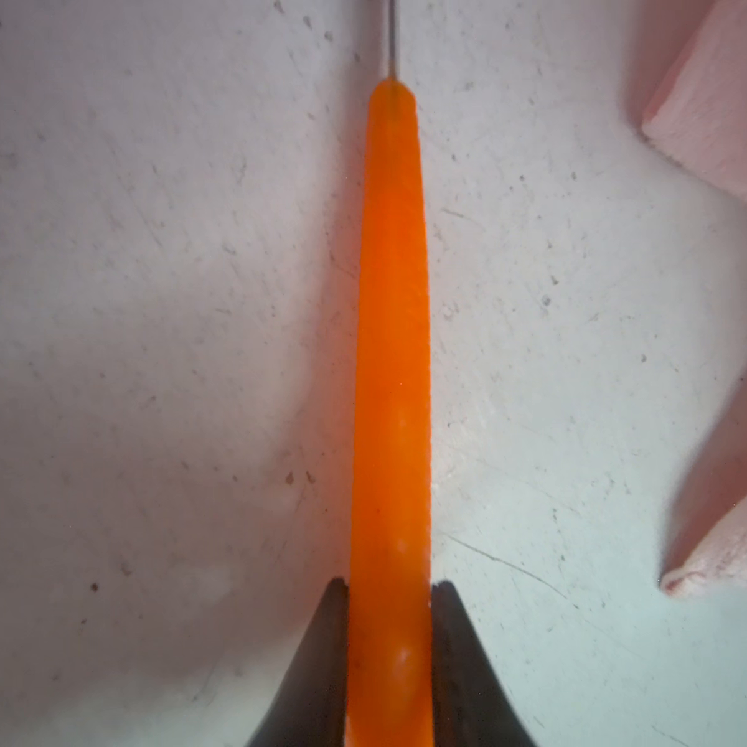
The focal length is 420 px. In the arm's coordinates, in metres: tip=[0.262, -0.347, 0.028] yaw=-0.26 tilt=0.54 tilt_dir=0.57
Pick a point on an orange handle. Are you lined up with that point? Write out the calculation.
Orange handle: pixel (376, 587)
Going straight down, the gripper lands at: (384, 603)
Gap right in the picture ≈ -0.007 m
Gap up in the picture ≈ 0.013 m
Picture right, in the arm's axes = (cos(yaw), sin(yaw)) = (cos(-0.26), sin(-0.26)) = (0.966, -0.257)
Picture up, in the arm's axes = (-sin(yaw), cos(yaw)) = (0.257, 0.966)
Move = gap right · picture right + gap up · picture up = -0.007 · (0.966, -0.257) + 0.013 · (0.257, 0.966) = (-0.003, 0.014) m
Target = tip + move = (0.262, -0.347) + (-0.003, 0.014) = (0.259, -0.333) m
Distance to move = √((-0.003)² + 0.014²) = 0.014 m
Lined up (within 0.02 m)? 0.014 < 0.02, so yes
